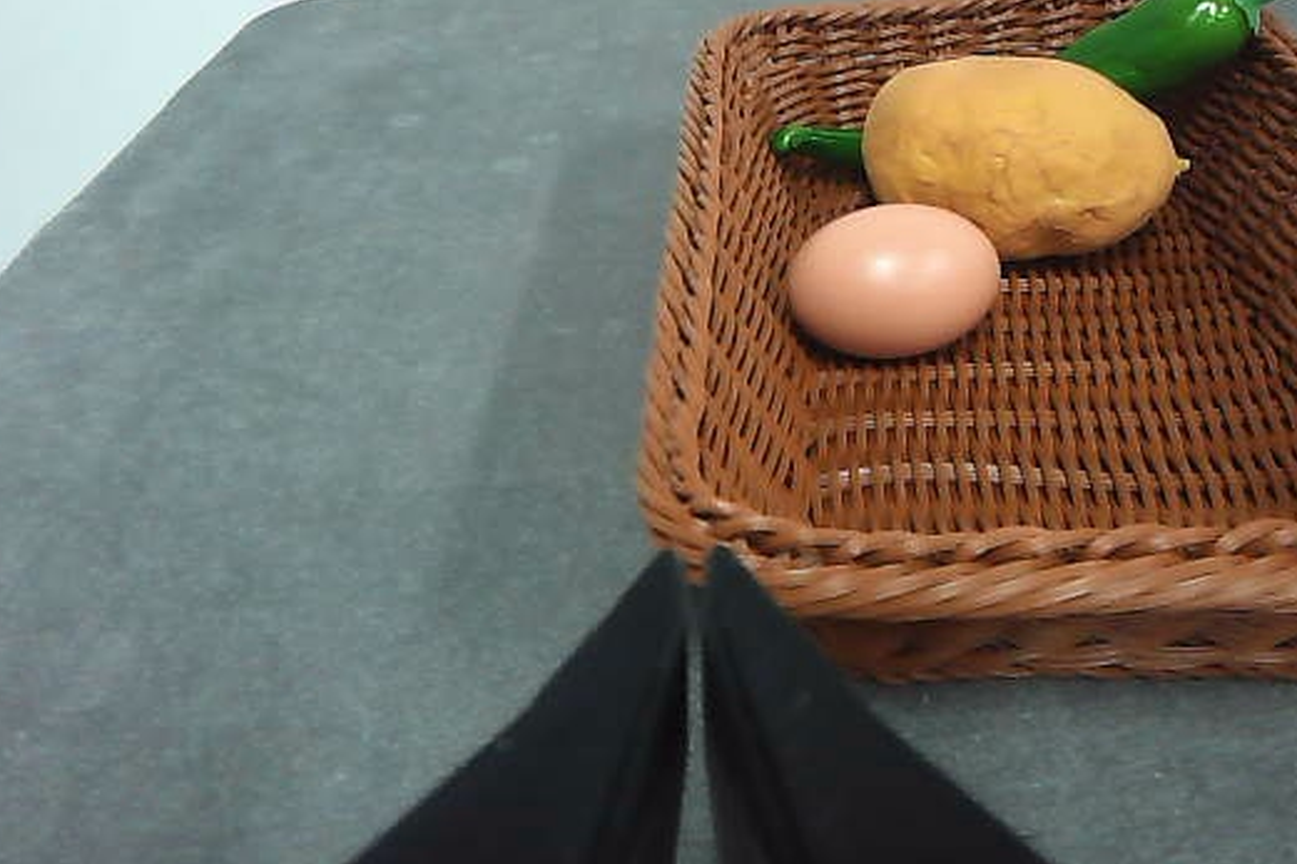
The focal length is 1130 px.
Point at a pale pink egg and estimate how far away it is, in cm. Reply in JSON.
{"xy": [894, 280], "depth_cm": 30.3}
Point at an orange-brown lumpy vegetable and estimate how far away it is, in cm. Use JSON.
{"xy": [1021, 153], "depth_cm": 32.6}
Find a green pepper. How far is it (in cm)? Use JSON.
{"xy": [1168, 31], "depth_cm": 36.8}
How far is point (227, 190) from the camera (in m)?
0.485
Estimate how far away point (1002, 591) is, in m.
0.190
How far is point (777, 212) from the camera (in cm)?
37.2
